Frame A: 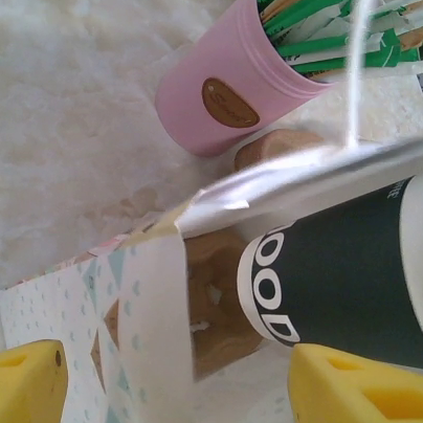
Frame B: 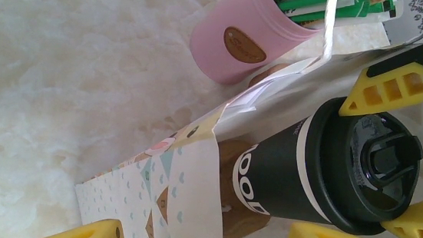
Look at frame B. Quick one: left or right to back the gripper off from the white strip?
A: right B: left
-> B
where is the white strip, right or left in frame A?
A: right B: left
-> A
